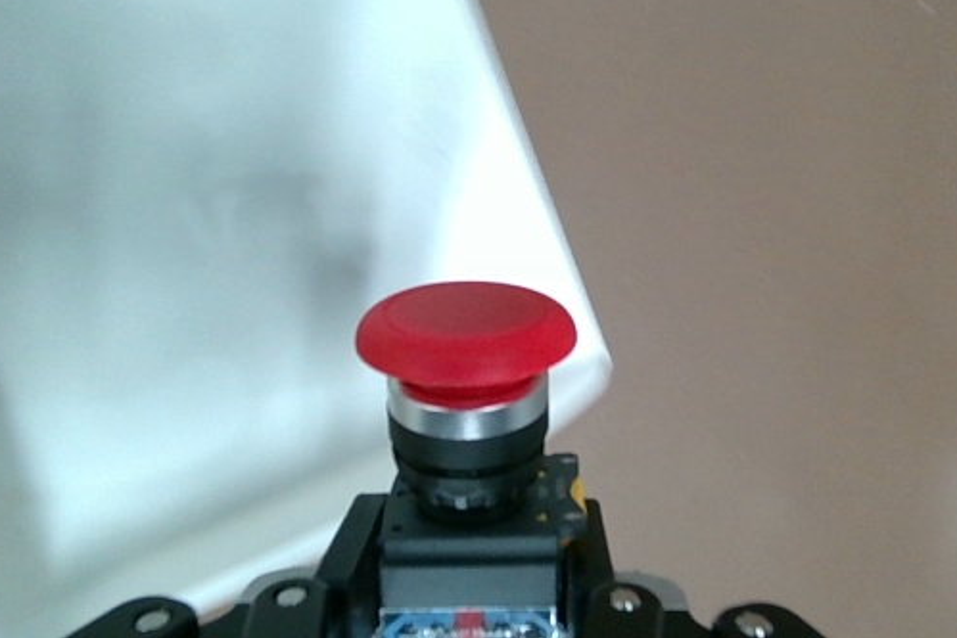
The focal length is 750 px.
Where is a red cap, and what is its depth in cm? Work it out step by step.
Position in the image: (463, 345)
Opposite edges: (357, 345), (572, 345)
Size in the image = 572 - 357 = 215 px
Real size ~ 3.9 cm
Distance from the camera = focal length * real size / size in the image = 750 * 3.9 / 215 = 13.6 cm
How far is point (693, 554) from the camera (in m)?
0.476
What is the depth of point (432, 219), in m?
0.308
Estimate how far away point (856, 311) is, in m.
0.489
